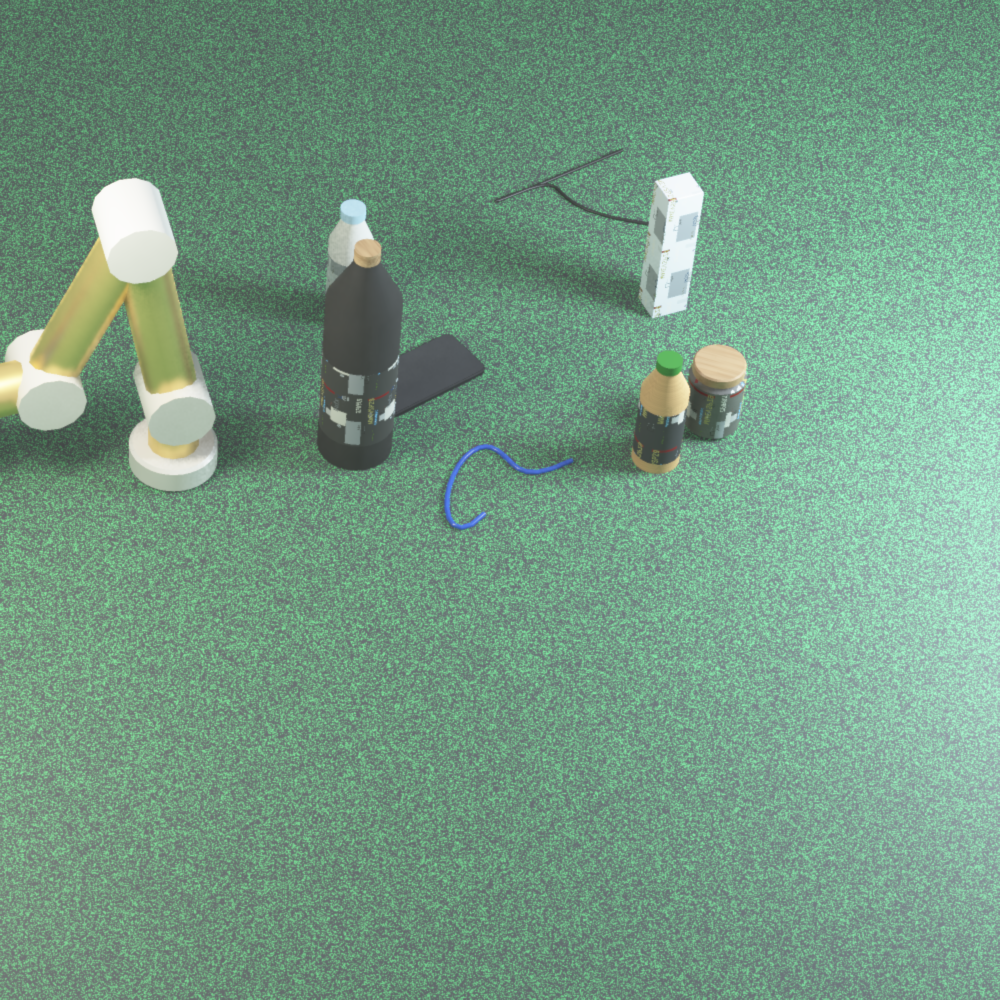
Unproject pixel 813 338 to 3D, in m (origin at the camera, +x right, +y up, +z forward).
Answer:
(0.382, 0.197, 4.559)

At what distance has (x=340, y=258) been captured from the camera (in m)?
4.43

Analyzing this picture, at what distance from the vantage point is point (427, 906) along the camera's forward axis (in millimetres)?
3919

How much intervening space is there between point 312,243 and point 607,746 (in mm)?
857

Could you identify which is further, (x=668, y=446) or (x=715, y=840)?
(x=668, y=446)

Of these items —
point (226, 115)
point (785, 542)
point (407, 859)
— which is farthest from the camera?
point (226, 115)

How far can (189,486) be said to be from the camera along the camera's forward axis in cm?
429.8

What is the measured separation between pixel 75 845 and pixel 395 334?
2.291 feet

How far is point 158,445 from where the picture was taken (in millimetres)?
4280

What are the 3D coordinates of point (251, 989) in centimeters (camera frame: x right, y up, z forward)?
(-25.4, -50.1, 382.9)

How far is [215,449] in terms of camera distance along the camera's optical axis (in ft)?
14.14

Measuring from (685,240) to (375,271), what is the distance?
19.21 inches

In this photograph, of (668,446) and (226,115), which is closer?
(668,446)

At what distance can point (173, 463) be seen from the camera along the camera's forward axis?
4285 mm

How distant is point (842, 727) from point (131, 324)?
0.90m

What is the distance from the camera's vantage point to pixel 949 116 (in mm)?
4868

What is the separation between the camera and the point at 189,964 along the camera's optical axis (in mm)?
3845
